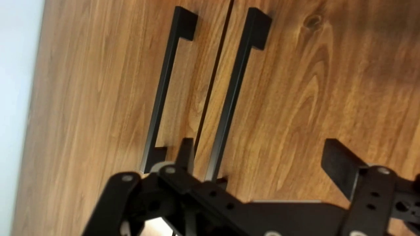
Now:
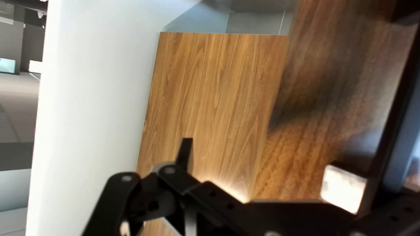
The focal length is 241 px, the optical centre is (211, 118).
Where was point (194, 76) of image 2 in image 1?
[78, 47]
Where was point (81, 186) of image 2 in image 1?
out of view
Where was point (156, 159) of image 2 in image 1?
[39, 165]
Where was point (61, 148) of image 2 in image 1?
out of view
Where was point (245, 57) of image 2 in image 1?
[133, 15]
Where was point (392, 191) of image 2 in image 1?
on the gripper
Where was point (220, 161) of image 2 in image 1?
[102, 169]
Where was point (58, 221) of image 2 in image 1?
out of view
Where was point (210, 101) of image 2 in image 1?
[93, 82]
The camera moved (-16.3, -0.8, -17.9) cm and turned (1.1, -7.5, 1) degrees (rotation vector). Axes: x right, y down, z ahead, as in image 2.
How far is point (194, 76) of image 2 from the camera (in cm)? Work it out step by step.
Same point in image 1: (78, 47)
Lens distortion: small
With the camera's turn undone = (78, 47) rotated by (-1.1, 7.5, -1) degrees = (116, 58)
Parallax in x = 116 − 194 = -78 px
Pixels from centre = 116 − 211 = -95 px
Depth = (focal length × move right − pixels from centre × move ahead) / parallax = (241 × (-16.3) − (-95) × (-17.9)) / (-78) = (-3928.3 − 1700.5) / (-78) = -5628.8 / (-78) = 72.2 cm
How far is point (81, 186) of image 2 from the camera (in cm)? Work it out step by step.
Same point in image 1: out of view, so can't triangulate
Estimated depth ≈ 82.2 cm
